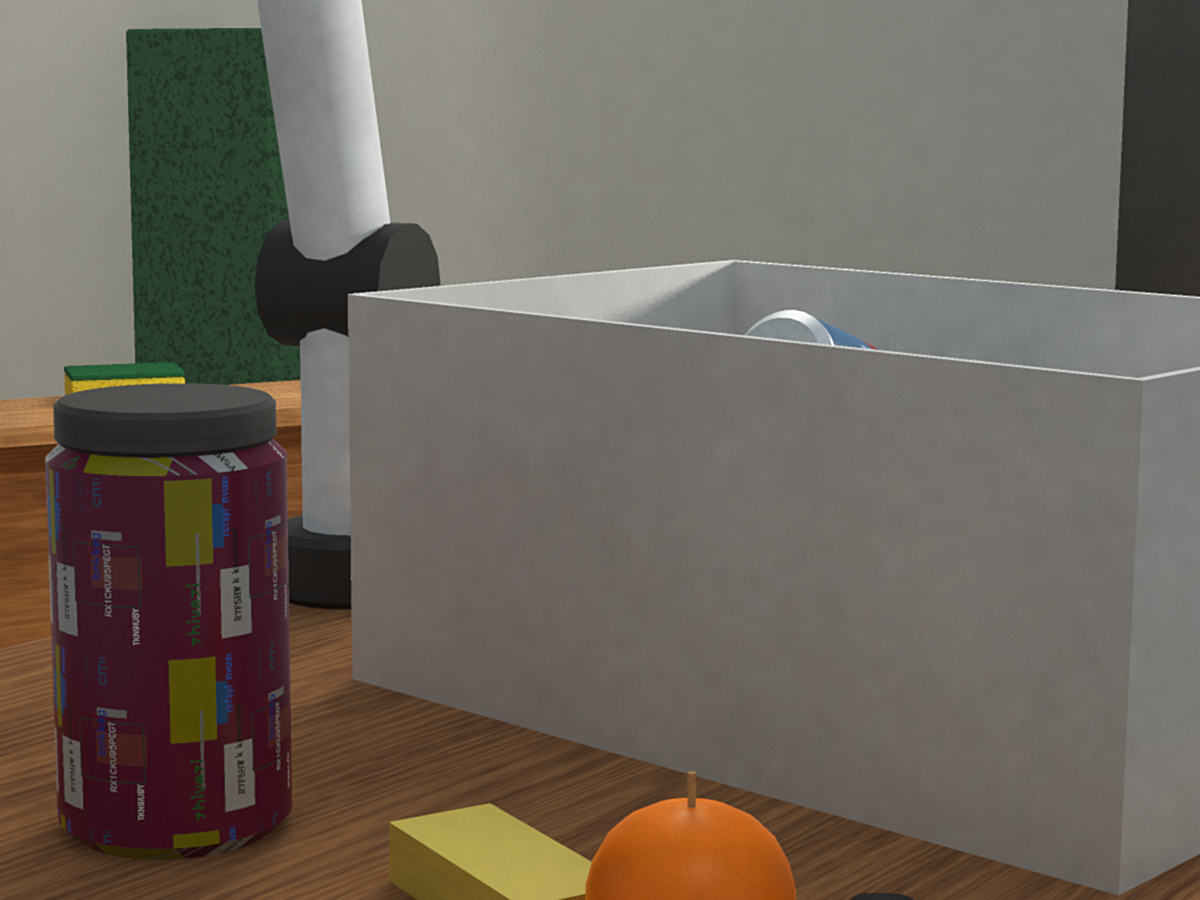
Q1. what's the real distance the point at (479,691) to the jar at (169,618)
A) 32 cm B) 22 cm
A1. B) 22 cm

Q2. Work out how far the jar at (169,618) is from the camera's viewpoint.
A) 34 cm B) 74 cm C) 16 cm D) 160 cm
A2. B) 74 cm

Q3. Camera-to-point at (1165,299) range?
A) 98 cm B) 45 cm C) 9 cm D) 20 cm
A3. A) 98 cm

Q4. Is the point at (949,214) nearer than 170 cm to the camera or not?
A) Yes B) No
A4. B) No

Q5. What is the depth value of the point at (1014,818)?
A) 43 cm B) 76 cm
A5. B) 76 cm

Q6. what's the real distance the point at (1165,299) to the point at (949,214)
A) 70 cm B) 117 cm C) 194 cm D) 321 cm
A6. D) 321 cm

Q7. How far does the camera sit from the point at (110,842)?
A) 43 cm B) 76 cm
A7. B) 76 cm

